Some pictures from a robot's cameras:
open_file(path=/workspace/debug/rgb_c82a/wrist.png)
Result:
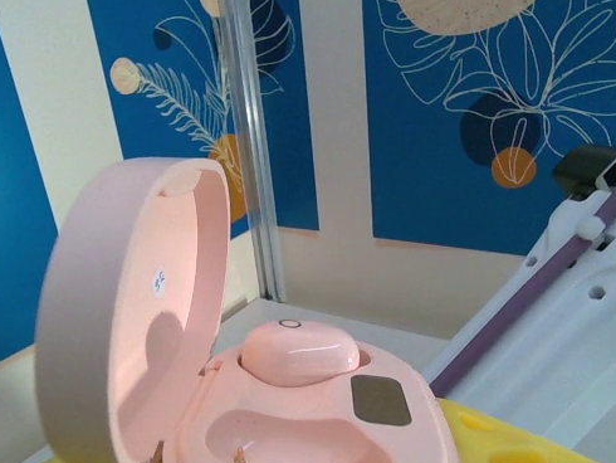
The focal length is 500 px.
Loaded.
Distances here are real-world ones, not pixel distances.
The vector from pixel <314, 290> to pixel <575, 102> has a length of 22.0 inches.
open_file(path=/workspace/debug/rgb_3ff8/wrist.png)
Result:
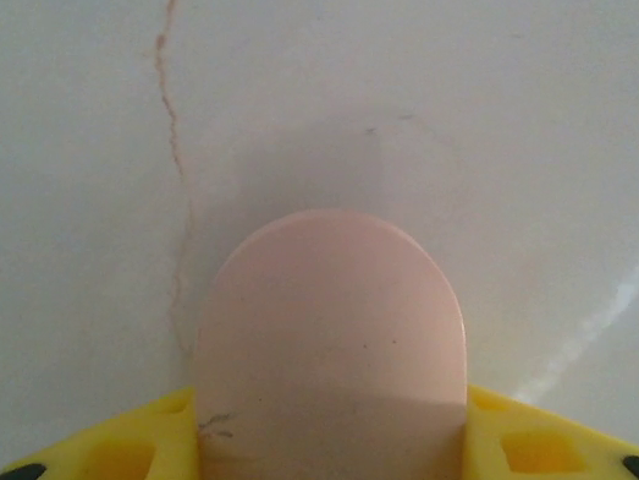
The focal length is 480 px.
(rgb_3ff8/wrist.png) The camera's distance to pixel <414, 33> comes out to 3.7 inches.
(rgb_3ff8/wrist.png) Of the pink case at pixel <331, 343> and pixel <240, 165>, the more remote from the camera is pixel <240, 165>.
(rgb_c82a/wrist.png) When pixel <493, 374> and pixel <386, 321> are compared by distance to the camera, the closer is pixel <493, 374>.
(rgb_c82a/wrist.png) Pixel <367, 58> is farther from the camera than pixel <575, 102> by 5.2 inches.
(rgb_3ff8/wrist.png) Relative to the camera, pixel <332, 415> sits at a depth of 2.7 inches.
